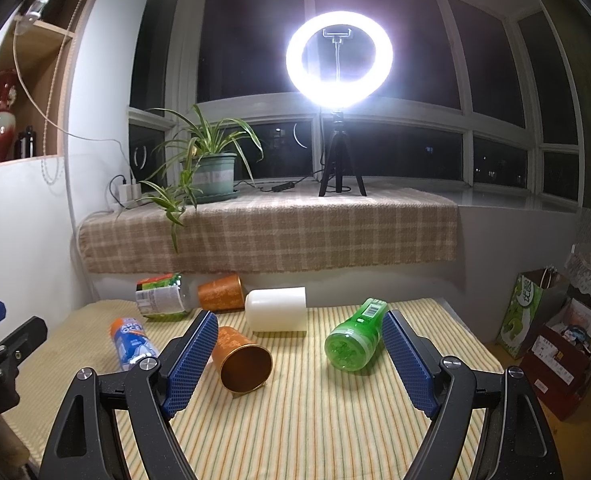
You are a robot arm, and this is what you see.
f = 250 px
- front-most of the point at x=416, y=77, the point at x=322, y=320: The point at x=322, y=320
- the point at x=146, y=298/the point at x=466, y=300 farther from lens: The point at x=466, y=300
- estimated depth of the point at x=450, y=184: 46 in
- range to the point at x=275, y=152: 45 in
